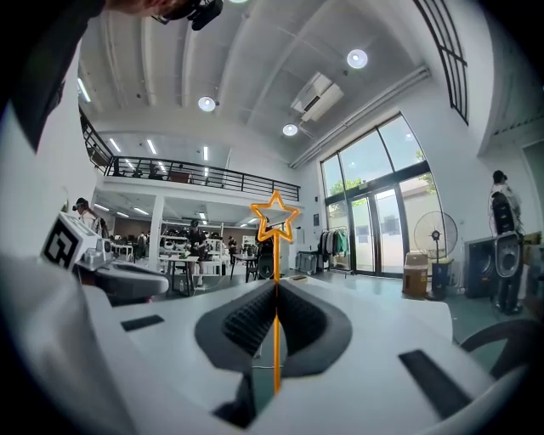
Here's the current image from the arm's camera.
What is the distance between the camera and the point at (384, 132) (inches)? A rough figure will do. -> about 115 in
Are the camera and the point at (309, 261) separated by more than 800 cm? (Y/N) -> N
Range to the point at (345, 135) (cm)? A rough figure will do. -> about 393 cm
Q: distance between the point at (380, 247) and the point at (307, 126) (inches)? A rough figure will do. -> about 212 in
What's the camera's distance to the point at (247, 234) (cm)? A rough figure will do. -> about 812 cm
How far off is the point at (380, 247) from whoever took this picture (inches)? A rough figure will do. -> about 121 in
